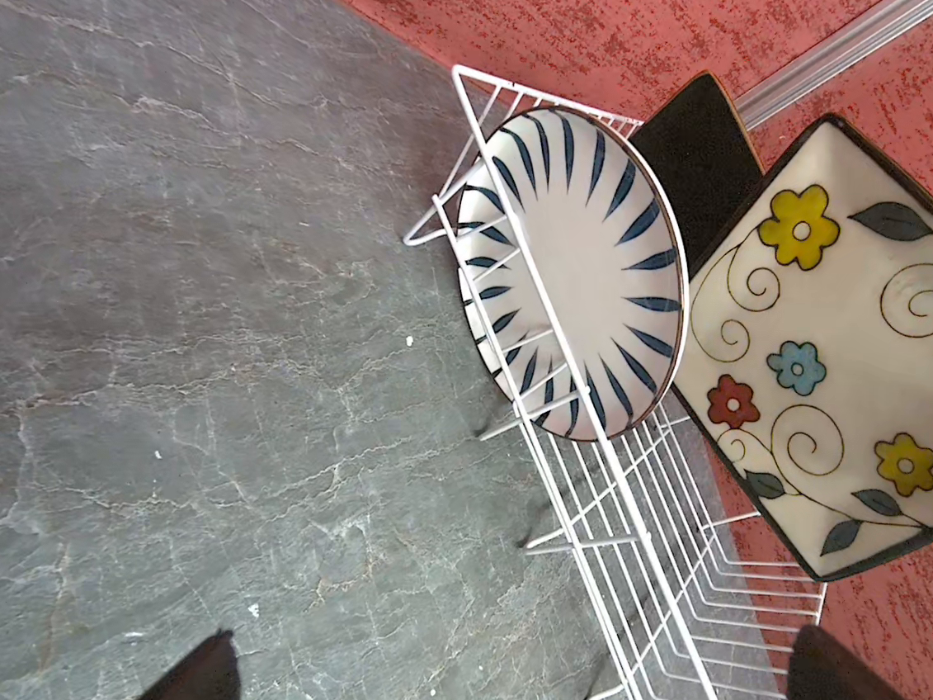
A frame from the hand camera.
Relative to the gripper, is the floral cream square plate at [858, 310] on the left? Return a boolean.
False

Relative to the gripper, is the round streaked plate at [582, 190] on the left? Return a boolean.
False

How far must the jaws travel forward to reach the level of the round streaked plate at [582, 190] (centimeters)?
27.8 centimeters.

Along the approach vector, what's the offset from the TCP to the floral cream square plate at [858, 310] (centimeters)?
25.4 centimeters.

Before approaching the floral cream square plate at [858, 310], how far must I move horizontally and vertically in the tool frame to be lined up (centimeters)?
21.8 centimeters to the right, then 5.0 centimeters down.

